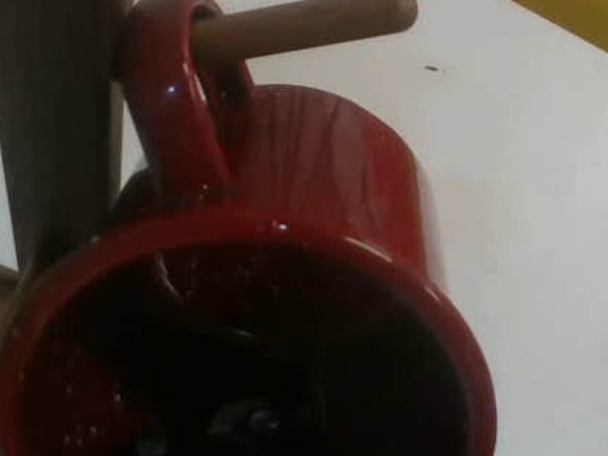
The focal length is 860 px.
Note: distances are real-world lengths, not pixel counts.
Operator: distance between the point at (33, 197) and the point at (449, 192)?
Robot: The distance of the point at (33, 197) from the point at (449, 192) is about 35.3 centimeters.
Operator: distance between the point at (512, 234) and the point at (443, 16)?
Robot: The distance of the point at (512, 234) from the point at (443, 16) is about 17.1 centimeters.
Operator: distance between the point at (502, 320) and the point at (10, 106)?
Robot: The distance of the point at (502, 320) from the point at (10, 106) is about 36.0 centimeters.
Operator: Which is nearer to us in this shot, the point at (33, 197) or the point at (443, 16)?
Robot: Between the point at (33, 197) and the point at (443, 16), the one closer to the camera is the point at (33, 197).
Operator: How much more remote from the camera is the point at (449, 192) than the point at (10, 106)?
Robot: The offset in depth of the point at (449, 192) relative to the point at (10, 106) is 34.6 centimeters.
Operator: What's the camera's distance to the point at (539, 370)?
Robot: Along the camera's viewing axis, the point at (539, 370) is 47.0 centimeters out.
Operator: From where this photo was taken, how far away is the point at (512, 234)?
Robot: Relative to the camera, the point at (512, 234) sits at a depth of 51.0 centimeters.
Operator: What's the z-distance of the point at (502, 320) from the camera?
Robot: Measured from the camera, the point at (502, 320) is 48.0 centimeters away.
